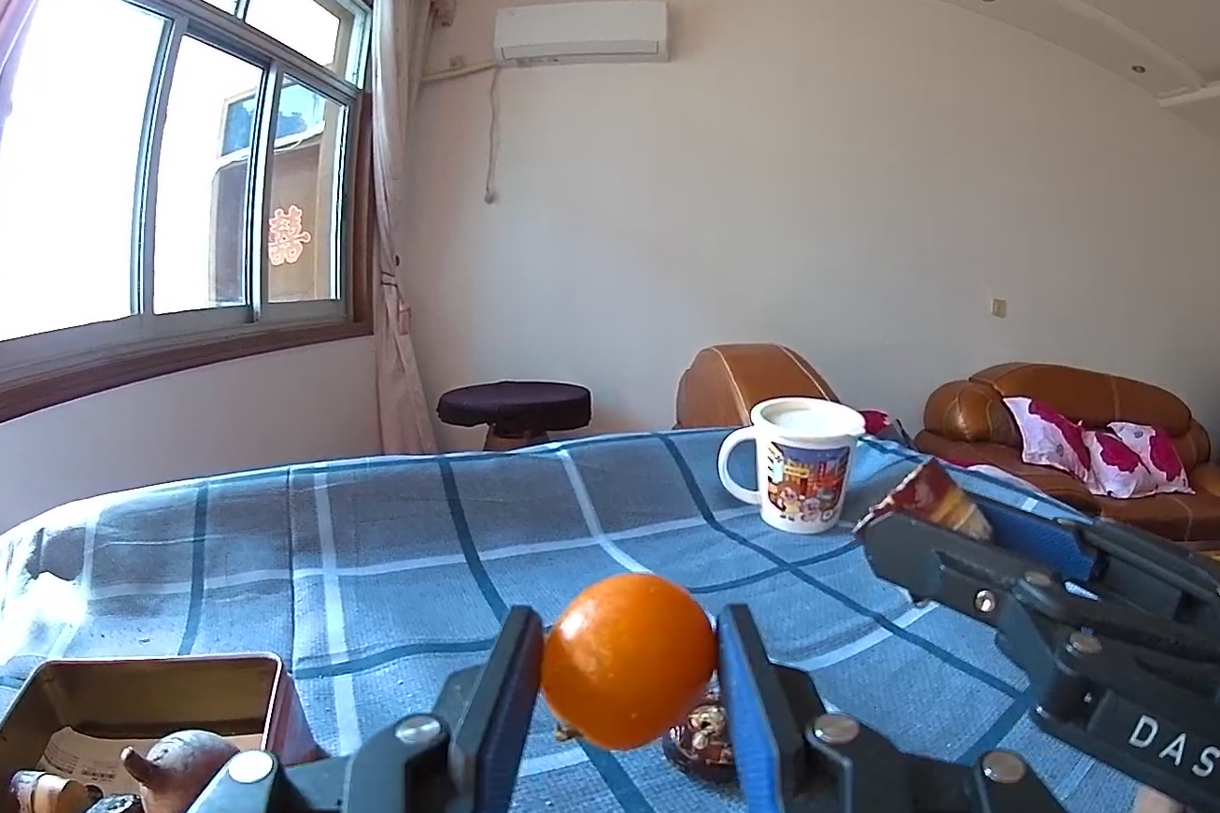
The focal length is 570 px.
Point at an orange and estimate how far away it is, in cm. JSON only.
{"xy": [631, 652], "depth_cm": 10.8}
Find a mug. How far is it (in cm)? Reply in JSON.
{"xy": [807, 437], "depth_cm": 43.8}
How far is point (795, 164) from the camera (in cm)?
223.0
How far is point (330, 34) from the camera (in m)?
1.65
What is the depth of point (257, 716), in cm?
20.7
